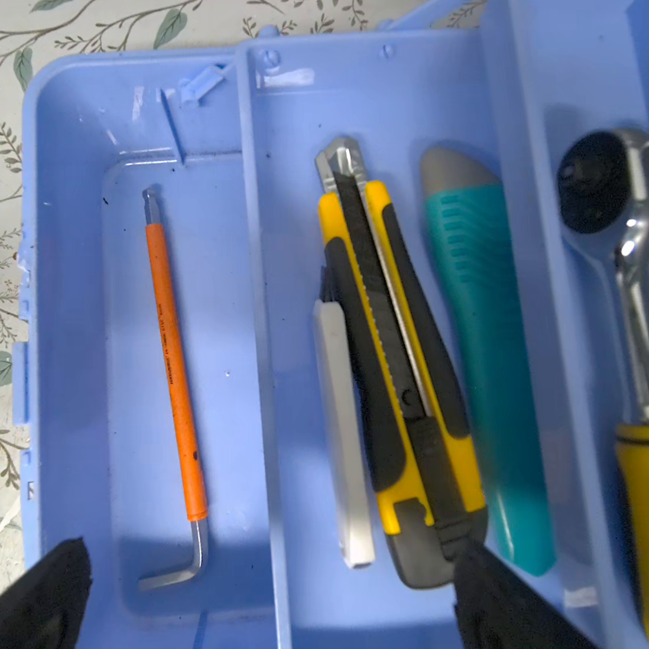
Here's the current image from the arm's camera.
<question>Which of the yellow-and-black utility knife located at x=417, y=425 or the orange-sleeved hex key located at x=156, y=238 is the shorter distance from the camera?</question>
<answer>Looks like the yellow-and-black utility knife.</answer>
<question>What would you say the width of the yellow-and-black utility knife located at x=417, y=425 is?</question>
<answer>The yellow-and-black utility knife located at x=417, y=425: about 3.5 centimetres.</answer>
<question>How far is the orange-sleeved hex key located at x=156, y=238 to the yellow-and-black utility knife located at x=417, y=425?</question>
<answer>That's roughly 16.9 centimetres.</answer>
